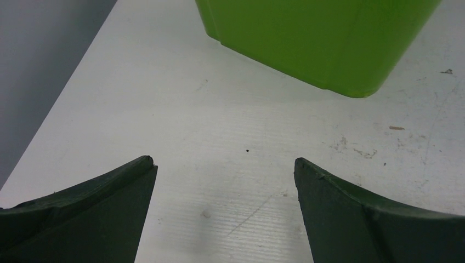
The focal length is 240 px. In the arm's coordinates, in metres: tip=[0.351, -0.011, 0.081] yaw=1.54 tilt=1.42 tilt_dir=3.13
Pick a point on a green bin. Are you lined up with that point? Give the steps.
Green bin: pixel (334, 42)
Spot straight below the gripper: (236, 194)
Offset right in the image ≈ 0.092 m
Offset up in the image ≈ 0.107 m
Image right, in the arm's axes = (cos(yaw), sin(yaw)) = (cos(1.54), sin(1.54)) = (0.031, 1.000)
Image up, in the arm's axes = (-sin(yaw), cos(yaw)) = (-1.000, 0.031)
Move = offset right * image right + offset up * image up = 0.092 * (0.031, 1.000) + 0.107 * (-1.000, 0.031) = (-0.104, 0.095) m
Target = tip + move = (0.351, -0.011) + (-0.104, 0.095) = (0.247, 0.084) m
Distance to move = sqrt((-0.104)^2 + 0.095^2) = 0.141 m
Lined up (within 0.02 m)? 0.141 >= 0.02, so no
